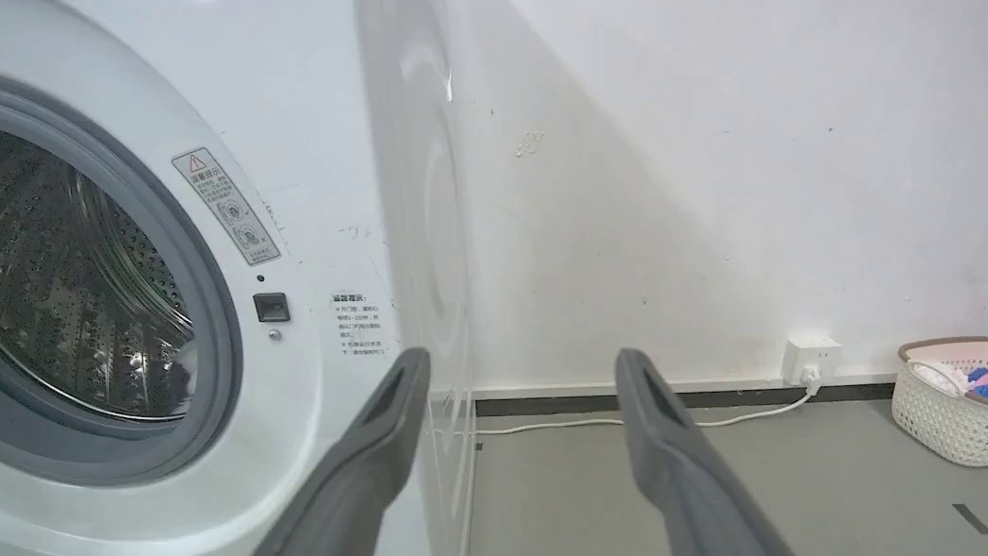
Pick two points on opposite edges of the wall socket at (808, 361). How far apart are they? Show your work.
Physical span ≈ 10.8 cm
Edge pixels: (783, 361), (840, 361)
Span in the image = 840 − 783 = 57 px
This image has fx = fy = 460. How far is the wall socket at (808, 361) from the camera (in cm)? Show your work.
Depth = focal length × physical span ÷ span in the image = 460 × 10.8 ÷ 57 = 87.2 cm
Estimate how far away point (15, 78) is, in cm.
27.1
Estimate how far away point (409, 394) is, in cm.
9.6
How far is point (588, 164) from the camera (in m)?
0.789
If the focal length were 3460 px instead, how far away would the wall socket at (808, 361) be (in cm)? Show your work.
Depth = focal length × physical span ÷ span in the image = 3460 × 10.8 ÷ 57 = 655.6 cm
